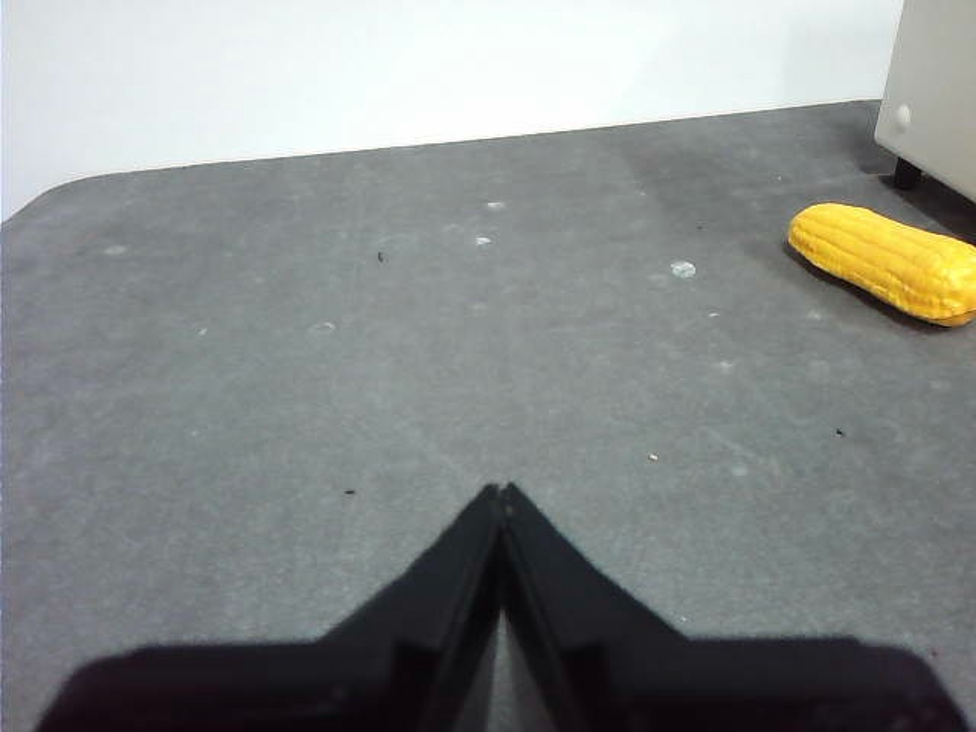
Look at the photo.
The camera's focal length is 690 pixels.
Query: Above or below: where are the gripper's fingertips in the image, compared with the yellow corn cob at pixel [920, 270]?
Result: Below
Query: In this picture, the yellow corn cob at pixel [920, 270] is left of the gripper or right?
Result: Right
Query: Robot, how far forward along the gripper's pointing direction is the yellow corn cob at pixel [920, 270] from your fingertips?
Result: Around 0.248 meters
